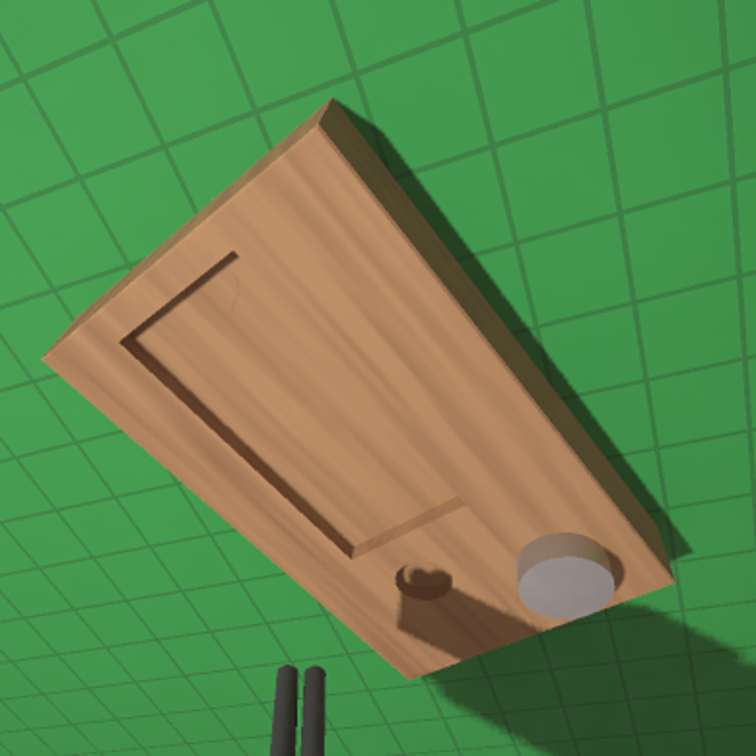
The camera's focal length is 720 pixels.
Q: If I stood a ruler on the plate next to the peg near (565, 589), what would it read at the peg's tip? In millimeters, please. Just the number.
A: 7
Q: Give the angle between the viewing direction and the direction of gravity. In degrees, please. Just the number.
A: 33
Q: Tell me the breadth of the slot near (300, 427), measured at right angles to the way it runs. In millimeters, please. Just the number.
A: 32
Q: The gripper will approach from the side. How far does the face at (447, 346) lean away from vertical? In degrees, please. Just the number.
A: 90
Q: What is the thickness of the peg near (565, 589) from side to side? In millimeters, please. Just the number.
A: 20
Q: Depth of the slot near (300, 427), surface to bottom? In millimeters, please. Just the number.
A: 4
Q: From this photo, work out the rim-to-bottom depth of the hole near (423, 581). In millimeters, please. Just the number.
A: 4
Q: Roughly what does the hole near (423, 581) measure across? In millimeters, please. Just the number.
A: 14
